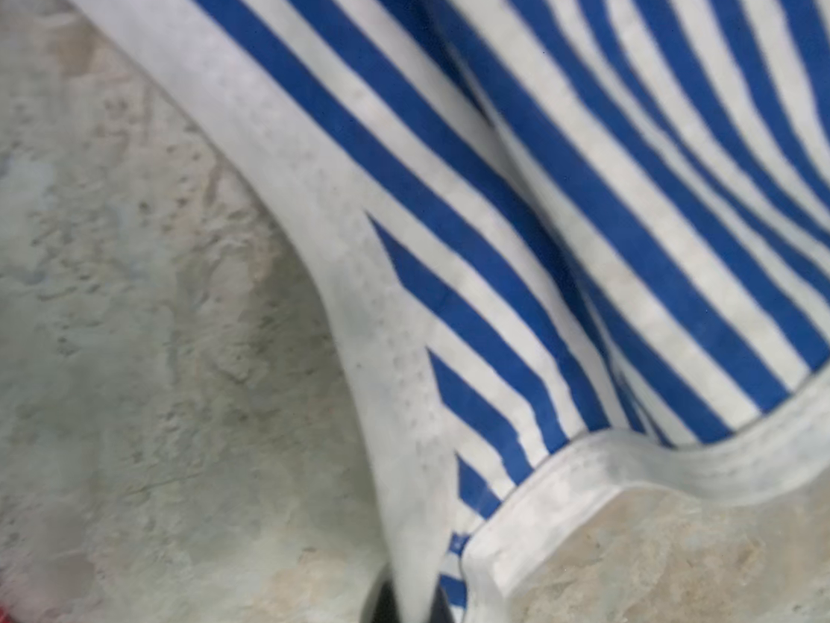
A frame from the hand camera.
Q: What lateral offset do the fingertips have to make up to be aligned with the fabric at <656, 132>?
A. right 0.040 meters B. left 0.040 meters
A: A
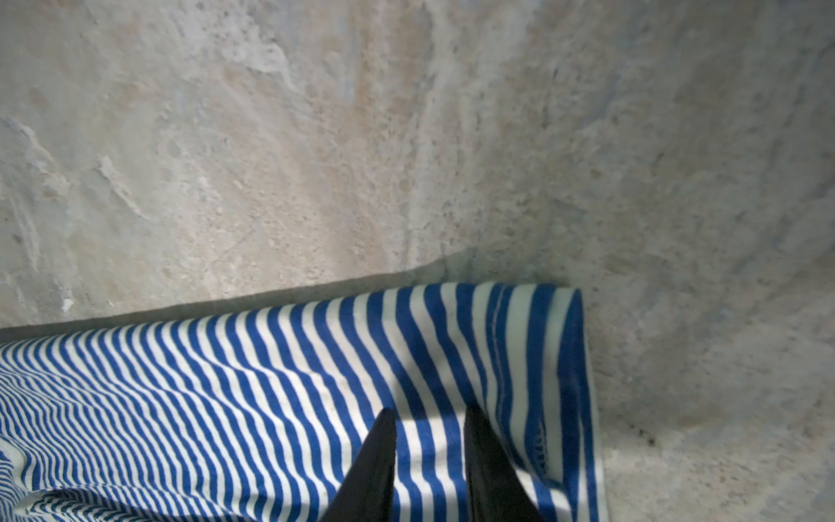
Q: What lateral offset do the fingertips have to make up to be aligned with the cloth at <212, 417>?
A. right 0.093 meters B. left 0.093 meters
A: B
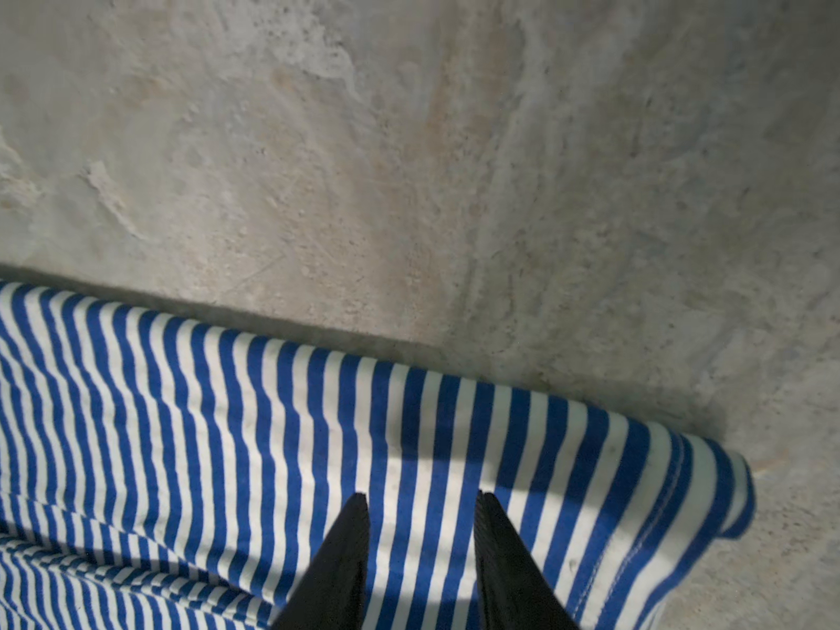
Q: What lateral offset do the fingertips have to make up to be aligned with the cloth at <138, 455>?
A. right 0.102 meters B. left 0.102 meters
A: B
